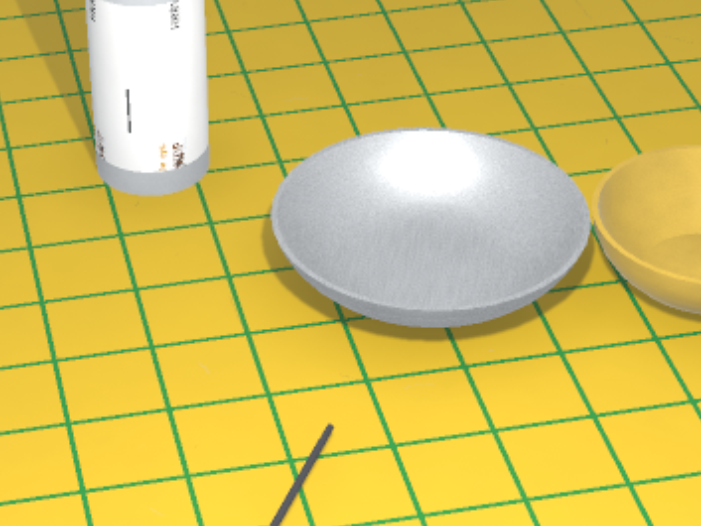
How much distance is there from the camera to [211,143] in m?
1.193

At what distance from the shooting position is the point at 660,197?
1123 mm

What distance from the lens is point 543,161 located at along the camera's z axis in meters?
1.116

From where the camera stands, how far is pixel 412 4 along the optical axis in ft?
4.315

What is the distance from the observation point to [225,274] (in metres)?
1.097

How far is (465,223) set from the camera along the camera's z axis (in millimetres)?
1128

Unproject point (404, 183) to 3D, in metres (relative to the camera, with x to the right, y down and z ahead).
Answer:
(0.028, -0.041, 1.138)

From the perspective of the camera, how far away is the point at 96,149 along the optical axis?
116.2 centimetres

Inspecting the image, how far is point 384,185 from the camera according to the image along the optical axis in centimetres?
113.6

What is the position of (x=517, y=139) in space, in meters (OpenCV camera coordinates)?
(0.090, -0.067, 1.198)

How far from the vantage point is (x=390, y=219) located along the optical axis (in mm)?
1129
